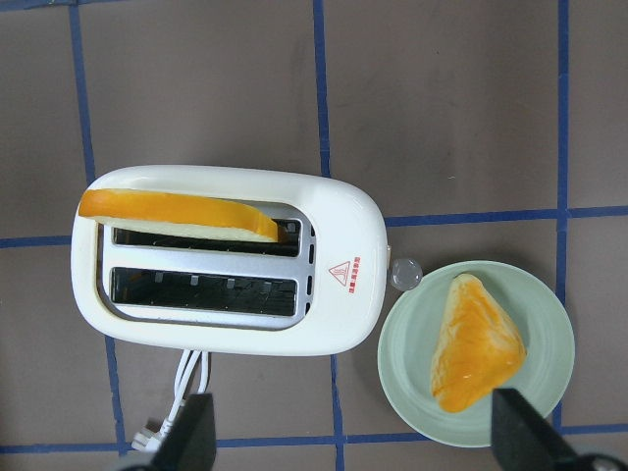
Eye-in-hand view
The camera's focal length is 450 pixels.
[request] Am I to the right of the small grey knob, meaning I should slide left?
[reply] no
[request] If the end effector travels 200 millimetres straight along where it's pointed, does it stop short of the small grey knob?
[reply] no
